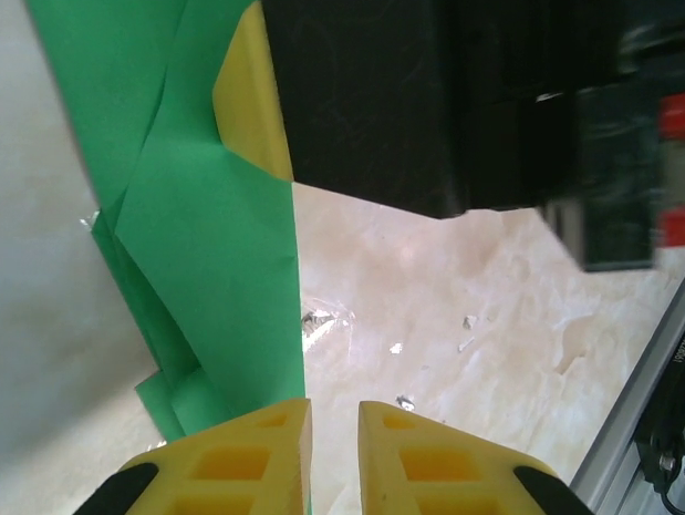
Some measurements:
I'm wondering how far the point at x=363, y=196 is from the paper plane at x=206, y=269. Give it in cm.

5.7 centimeters.

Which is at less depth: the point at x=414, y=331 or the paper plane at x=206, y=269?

The paper plane at x=206, y=269.

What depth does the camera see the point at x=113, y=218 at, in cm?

10.5 centimeters.

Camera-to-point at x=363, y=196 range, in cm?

8.4 centimeters.

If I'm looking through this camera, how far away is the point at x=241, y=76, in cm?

8.8 centimeters.

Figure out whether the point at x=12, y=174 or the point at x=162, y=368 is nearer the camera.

The point at x=12, y=174.

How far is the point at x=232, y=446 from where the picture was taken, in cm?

7.0 centimeters.

